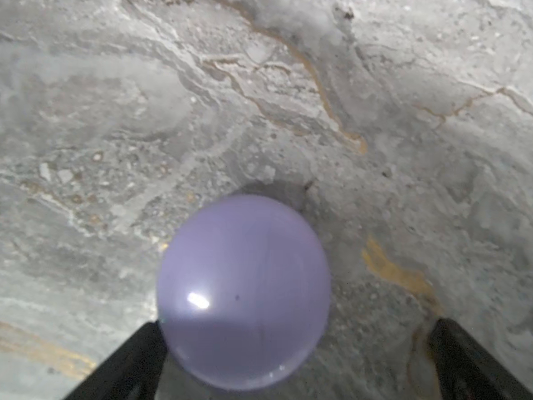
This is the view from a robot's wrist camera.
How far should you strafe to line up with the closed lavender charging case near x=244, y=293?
left 1.3 cm
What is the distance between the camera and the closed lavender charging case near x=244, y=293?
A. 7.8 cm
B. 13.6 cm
A. 7.8 cm
